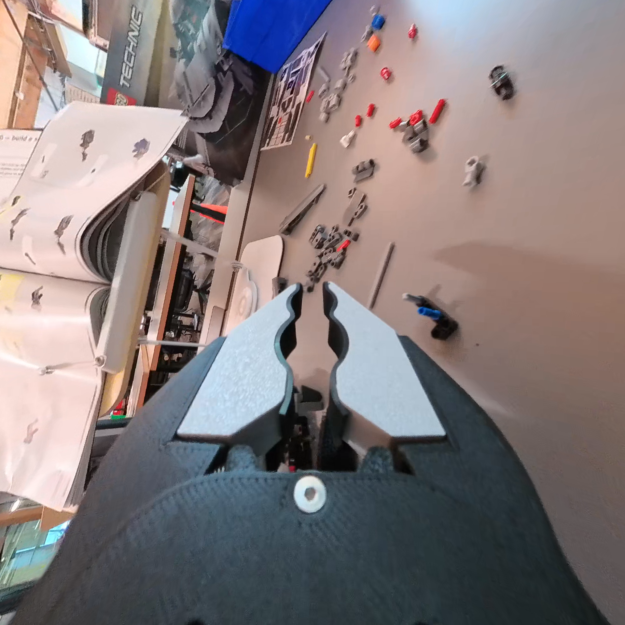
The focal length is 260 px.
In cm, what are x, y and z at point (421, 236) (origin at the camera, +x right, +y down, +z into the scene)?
(8.0, -5.5, 19.2)

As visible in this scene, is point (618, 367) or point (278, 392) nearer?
point (278, 392)

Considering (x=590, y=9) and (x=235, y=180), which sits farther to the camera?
(x=235, y=180)

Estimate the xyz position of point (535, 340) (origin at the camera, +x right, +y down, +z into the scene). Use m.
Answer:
(0.110, 0.014, 0.129)

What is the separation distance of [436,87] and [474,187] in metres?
0.104

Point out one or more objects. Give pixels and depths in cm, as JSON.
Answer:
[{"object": "blue pin", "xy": [428, 312], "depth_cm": 15.6}, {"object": "tan table", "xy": [507, 406], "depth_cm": 13.4}, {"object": "yellow bar", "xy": [311, 159], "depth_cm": 34.2}, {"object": "thin grey axle rod", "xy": [381, 275], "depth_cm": 21.2}]

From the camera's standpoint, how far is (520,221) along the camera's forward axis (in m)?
0.143

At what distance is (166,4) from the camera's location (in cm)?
44.9

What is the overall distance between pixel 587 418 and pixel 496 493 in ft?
0.323

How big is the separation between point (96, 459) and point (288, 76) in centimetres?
95.5

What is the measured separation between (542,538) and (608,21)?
0.731 ft

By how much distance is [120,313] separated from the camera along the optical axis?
0.962 ft

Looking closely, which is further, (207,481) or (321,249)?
(321,249)

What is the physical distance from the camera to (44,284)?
0.297 metres

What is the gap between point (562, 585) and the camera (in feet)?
0.137

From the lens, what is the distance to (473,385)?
5.81 inches

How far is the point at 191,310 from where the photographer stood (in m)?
4.527

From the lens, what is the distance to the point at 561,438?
11.6 cm
